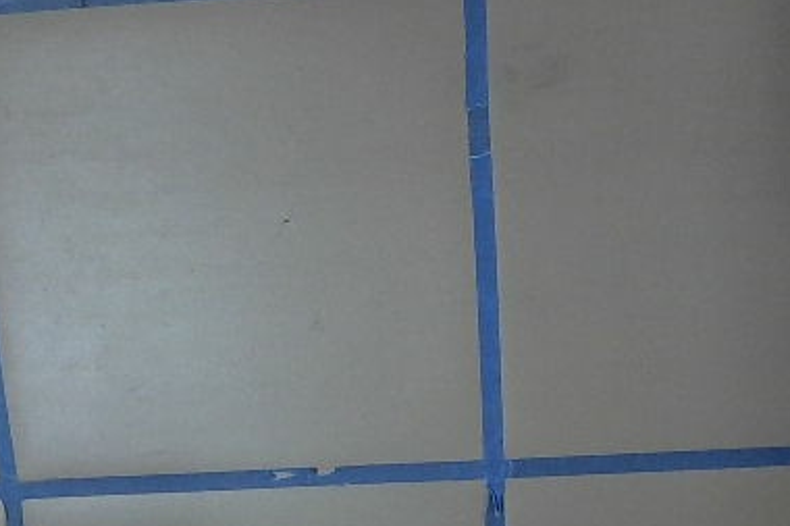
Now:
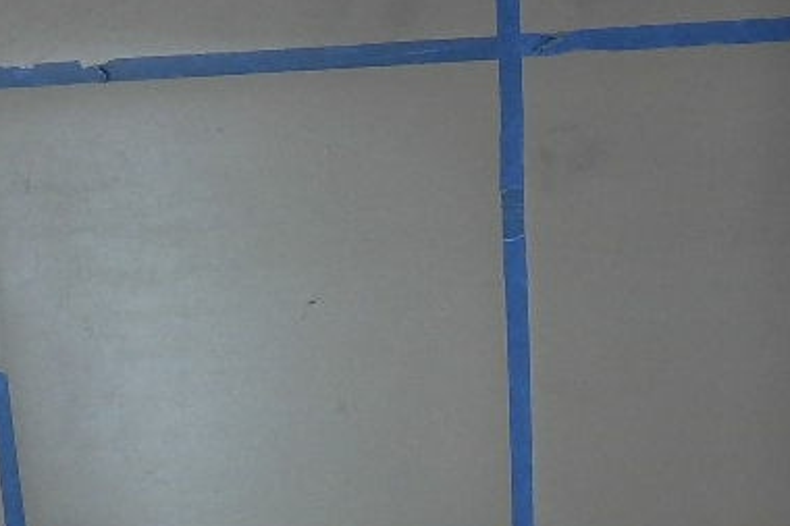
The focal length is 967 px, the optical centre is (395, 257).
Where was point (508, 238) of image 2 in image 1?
[474, 154]
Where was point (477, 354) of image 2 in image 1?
[446, 268]
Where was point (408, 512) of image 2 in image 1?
[383, 424]
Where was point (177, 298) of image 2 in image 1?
[156, 219]
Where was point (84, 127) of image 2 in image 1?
[62, 53]
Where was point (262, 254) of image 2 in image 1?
[238, 174]
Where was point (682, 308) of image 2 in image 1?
[643, 220]
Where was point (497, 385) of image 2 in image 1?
[467, 298]
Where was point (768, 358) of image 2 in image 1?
[725, 267]
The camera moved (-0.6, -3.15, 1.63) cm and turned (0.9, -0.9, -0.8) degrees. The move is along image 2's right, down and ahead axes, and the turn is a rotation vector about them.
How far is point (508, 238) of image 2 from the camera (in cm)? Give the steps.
In image 1: (474, 154)
Lens distortion: small
Corrected for the turn = (474, 154) rotated by (-0.9, 0.9, 0.8) degrees = (491, 170)
Shift in y = 170 − 238 = -68 px
Pixels from centre = 170 − 257 = -87 px
Depth = (focal length × move down − pixels from centre × move ahead) ÷ shift = (967 × (-3.15) − (-87) × 1.63) ÷ (-68) = (-3046.05 − (-141.81)) ÷ (-68) = -2904.24 ÷ (-68) = 42.7 cm
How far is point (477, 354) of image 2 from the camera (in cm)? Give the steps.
In image 1: (446, 268)
Lens distortion: small
Corrected for the turn = (446, 268) rotated by (-0.9, 0.9, 0.8) degrees = (461, 284)
Shift in y = 284 − 354 = -70 px
Pixels from centre = 284 − 257 = 27 px
Depth = (focal length × move down − pixels from centre × move ahead) ÷ shift = (967 × (-3.15) − 27 × 1.63) ÷ (-70) = (-3046.05 − 44.01) ÷ (-70) = -3090.06 ÷ (-70) = 44.1 cm
